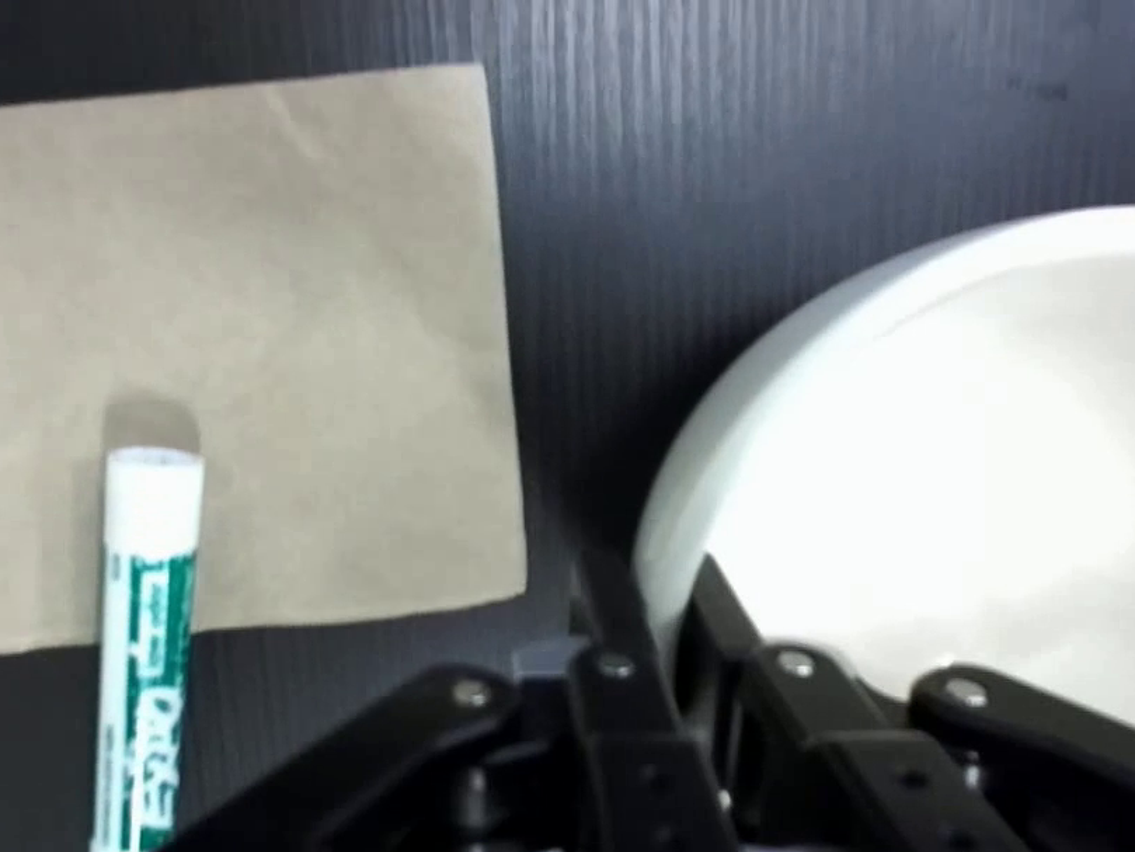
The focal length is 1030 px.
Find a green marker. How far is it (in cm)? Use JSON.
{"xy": [145, 674], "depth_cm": 20.3}
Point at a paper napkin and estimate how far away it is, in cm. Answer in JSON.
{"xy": [83, 323], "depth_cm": 20.3}
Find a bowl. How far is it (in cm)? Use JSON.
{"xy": [1034, 448], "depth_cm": 18.0}
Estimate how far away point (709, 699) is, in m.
0.139
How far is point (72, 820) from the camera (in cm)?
22.9
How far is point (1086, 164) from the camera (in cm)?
20.4
